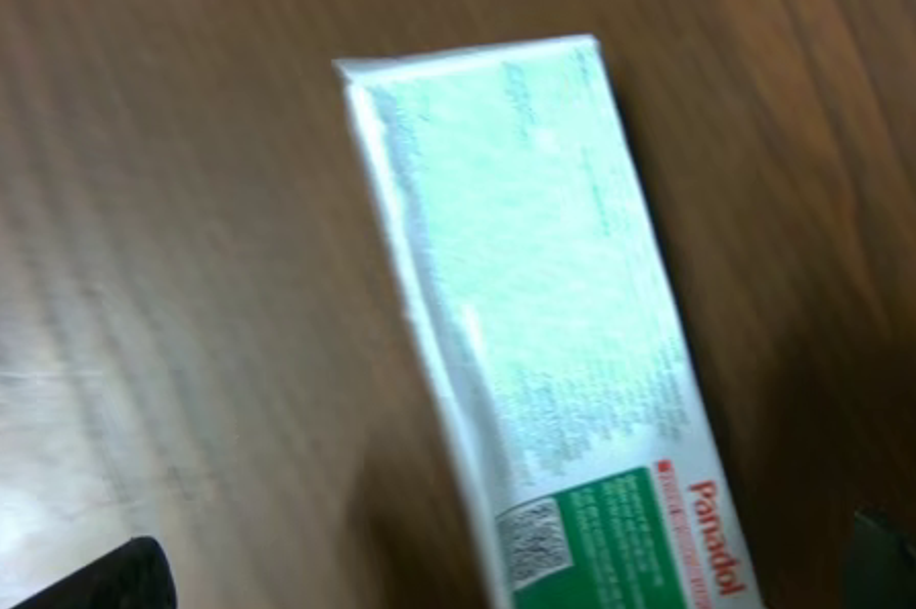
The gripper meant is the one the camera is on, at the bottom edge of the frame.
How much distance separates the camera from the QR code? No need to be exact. Depth: 119 mm.
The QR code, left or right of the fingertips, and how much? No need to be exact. Should be 9 mm to the right.
